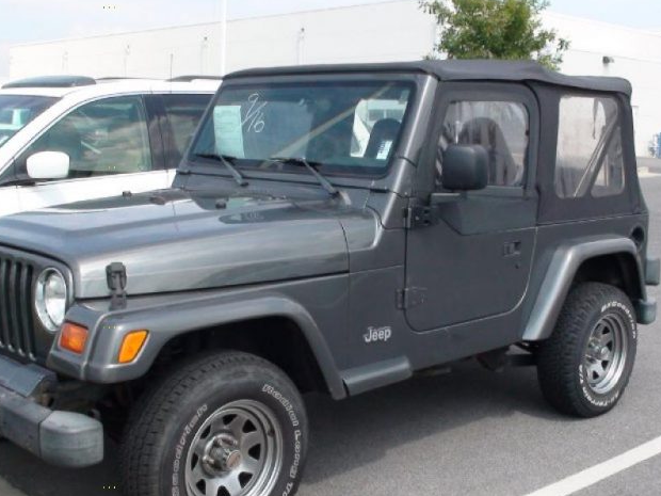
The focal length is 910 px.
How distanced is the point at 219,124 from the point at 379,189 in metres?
1.33

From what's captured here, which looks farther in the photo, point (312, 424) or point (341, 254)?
point (312, 424)

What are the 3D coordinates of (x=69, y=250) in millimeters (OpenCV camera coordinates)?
(-1014, 8, 3541)

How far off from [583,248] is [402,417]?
1.47 m

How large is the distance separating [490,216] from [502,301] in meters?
0.47

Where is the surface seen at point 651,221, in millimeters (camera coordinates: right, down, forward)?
(5535, -457, 15839)

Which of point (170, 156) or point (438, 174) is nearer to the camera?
point (438, 174)

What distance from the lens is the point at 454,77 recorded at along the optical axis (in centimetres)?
458

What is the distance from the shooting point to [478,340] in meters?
4.75

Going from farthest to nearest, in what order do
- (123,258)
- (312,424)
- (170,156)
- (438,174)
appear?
(170,156) → (312,424) → (438,174) → (123,258)

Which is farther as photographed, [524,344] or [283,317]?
[524,344]

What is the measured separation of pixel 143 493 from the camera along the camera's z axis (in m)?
3.45

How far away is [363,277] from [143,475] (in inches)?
52.3

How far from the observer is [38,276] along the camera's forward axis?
3.56 m

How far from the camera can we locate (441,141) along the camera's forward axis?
14.8ft

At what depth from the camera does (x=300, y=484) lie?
14.3 feet

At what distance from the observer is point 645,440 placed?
206 inches

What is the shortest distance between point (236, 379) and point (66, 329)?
693 millimetres

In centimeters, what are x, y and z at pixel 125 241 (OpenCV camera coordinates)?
(-81, -3, 362)

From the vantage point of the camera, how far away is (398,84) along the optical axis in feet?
14.9

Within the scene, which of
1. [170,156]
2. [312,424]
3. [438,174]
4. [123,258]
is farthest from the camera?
[170,156]

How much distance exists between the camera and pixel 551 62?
64.9 feet

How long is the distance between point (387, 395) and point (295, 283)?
2236mm
